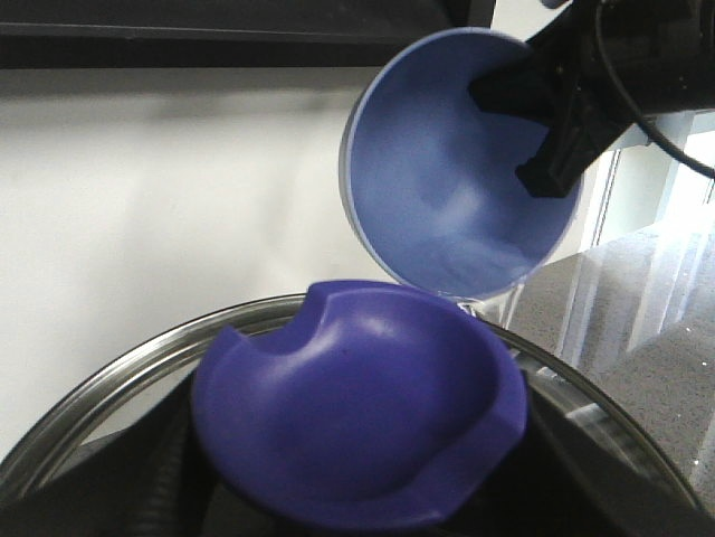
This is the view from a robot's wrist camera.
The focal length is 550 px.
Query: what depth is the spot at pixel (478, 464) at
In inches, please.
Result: 3.5 in
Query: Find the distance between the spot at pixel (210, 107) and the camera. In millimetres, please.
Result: 439 mm
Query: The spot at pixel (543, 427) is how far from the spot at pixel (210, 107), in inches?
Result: 15.7 in
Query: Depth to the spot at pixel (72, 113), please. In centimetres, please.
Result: 37.9 cm
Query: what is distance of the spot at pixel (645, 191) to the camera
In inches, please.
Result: 63.5 in
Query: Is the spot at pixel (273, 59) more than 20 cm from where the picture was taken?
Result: Yes
